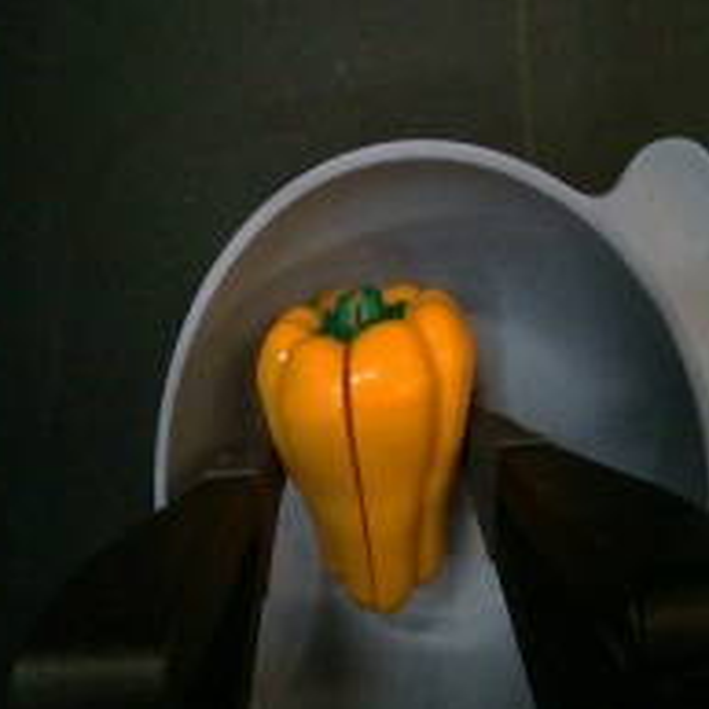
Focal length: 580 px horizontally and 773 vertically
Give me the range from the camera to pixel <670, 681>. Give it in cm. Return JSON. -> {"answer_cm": 7.1}
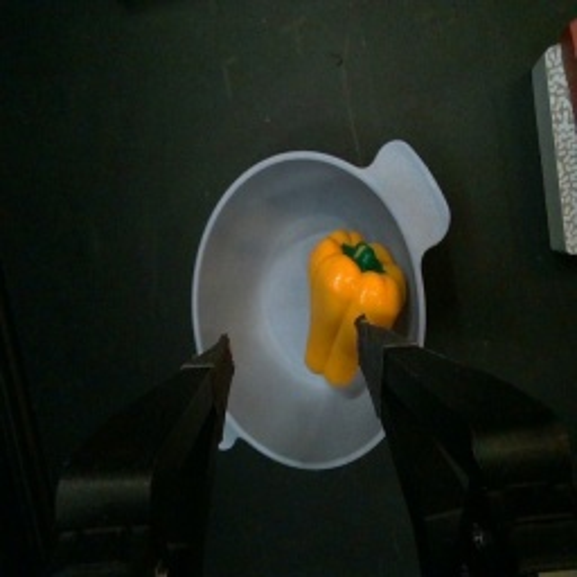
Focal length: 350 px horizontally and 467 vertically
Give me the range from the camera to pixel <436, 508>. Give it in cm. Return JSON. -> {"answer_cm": 10.2}
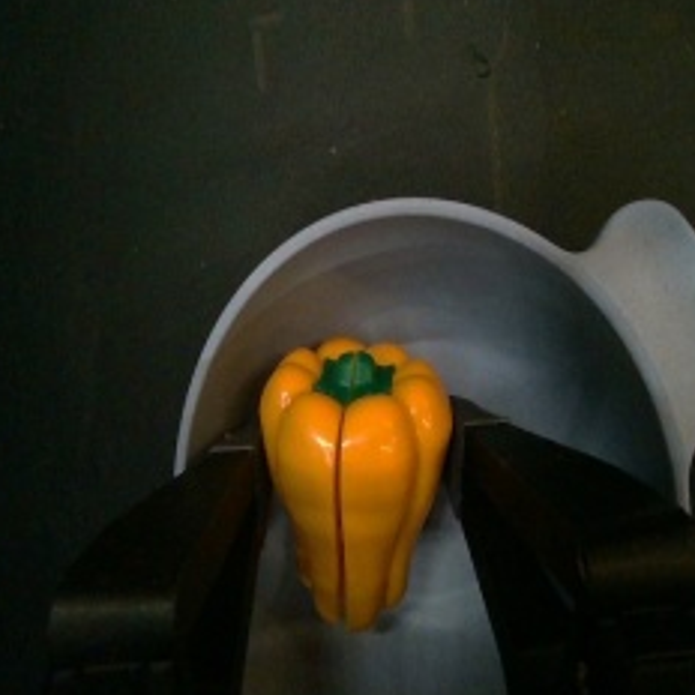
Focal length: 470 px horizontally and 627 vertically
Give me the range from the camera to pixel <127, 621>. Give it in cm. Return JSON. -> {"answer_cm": 6.9}
